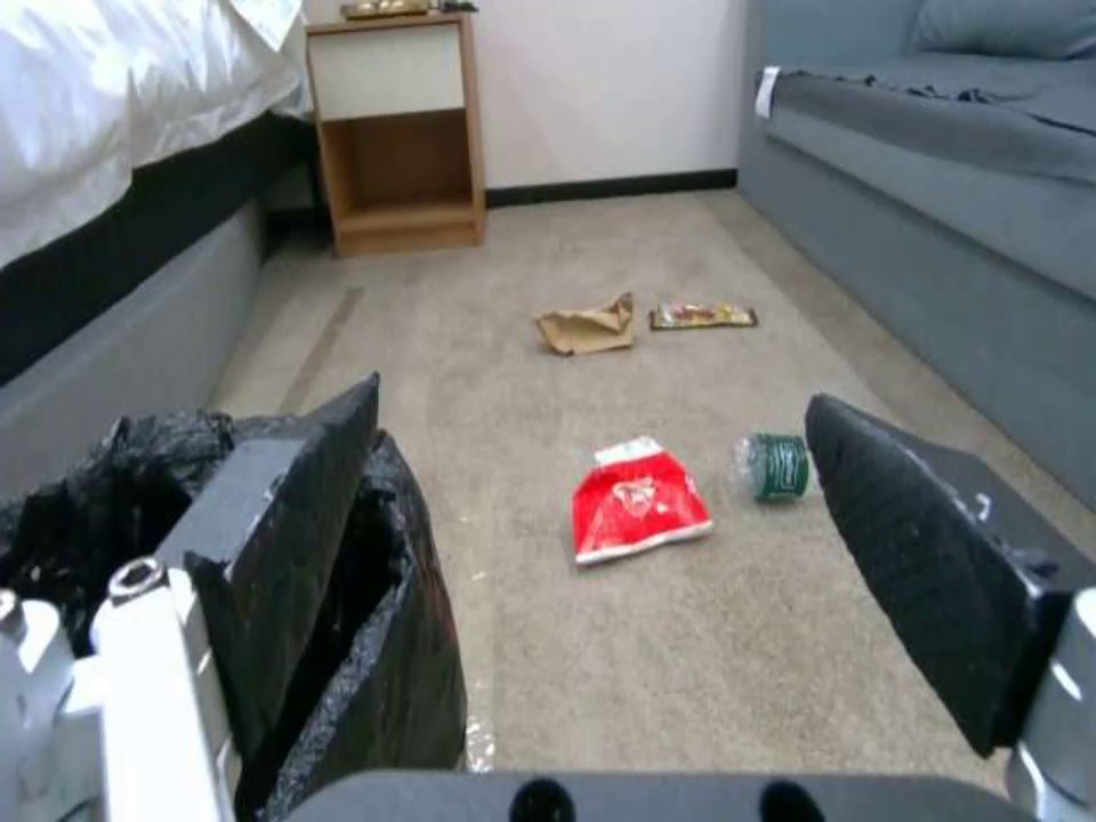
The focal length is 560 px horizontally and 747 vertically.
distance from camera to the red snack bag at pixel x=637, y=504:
670 mm
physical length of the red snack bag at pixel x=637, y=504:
154 mm
